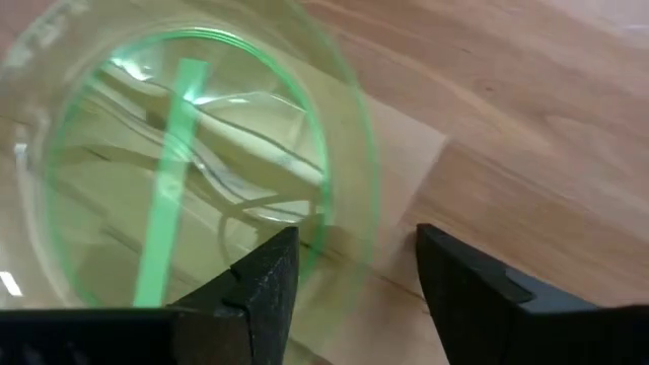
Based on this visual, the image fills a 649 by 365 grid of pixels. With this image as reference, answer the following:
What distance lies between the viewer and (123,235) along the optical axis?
0.13m

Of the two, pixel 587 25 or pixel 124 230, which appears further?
pixel 124 230

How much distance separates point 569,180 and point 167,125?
0.15 metres

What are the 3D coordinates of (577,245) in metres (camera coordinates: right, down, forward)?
(0.083, 0.021, 0.110)

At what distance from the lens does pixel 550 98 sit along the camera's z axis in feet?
0.37

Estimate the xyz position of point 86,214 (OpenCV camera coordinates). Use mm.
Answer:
(-102, 13, 136)

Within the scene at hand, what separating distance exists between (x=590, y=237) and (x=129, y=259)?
0.17 metres

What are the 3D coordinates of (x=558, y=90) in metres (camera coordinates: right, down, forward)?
(0.078, -0.032, 0.112)

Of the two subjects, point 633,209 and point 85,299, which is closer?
point 633,209

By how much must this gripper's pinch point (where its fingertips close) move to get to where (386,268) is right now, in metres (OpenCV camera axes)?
(0.009, 0.012, 0.010)

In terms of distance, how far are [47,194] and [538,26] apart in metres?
0.20

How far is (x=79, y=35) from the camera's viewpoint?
5.51 inches

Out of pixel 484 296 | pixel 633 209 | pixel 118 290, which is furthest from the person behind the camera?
pixel 118 290

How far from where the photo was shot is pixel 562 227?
0.366 feet

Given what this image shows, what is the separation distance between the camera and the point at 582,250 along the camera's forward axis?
0.11m

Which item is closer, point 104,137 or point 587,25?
point 587,25

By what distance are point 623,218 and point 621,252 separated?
11 mm

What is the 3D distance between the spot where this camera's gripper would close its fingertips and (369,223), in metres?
0.01

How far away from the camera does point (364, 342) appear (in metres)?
0.12

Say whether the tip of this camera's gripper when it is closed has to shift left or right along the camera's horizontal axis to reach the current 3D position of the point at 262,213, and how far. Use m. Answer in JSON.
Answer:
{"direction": "left", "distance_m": 0.036}

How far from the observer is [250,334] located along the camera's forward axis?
5.9 centimetres

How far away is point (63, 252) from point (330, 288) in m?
0.11

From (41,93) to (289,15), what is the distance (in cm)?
11.5

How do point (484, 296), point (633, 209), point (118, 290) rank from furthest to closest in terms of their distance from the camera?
point (118, 290), point (633, 209), point (484, 296)

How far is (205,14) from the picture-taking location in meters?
0.13

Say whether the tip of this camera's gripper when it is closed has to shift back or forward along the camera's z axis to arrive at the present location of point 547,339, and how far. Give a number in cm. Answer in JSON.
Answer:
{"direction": "back", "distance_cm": 5.7}

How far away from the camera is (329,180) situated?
0.402 feet
